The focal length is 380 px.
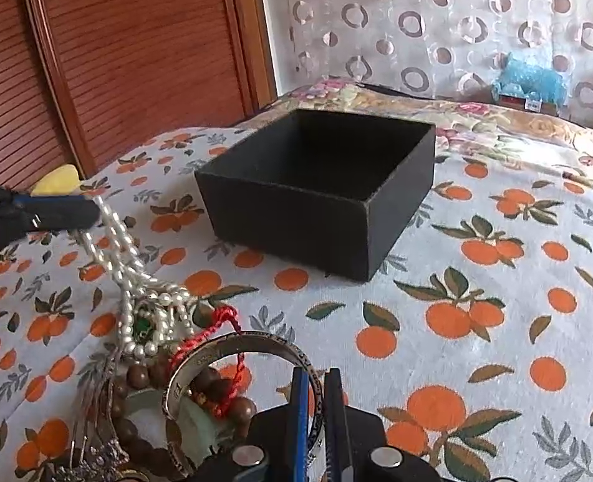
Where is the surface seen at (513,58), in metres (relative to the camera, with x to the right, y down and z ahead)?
(1.072, -0.968, 1.568)

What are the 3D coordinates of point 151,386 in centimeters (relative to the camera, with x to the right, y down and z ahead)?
(-7.7, 7.5, 18.2)

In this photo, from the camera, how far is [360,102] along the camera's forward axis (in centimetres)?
133.5

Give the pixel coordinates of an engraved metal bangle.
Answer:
(225, 359)

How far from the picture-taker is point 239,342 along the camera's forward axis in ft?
0.45

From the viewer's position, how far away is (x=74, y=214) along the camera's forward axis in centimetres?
18.7

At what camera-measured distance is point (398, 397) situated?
0.16 m

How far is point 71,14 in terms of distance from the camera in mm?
711

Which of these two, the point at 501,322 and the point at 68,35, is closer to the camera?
the point at 501,322

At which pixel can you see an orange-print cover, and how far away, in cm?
(537, 340), 17.1 cm

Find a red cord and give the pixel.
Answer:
[217, 321]

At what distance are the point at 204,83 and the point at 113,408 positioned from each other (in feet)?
3.96

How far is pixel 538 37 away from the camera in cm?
142.8

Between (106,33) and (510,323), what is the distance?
1.08m

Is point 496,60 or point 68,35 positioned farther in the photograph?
point 496,60

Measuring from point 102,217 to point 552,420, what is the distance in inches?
10.50

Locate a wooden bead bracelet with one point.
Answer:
(144, 378)

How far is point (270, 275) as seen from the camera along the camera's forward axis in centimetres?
24.4

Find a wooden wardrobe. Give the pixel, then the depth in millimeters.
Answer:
(69, 10), 702 millimeters

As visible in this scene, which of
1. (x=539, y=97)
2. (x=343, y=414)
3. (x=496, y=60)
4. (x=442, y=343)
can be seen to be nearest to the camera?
(x=343, y=414)

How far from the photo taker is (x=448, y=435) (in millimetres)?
142

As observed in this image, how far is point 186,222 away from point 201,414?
185mm
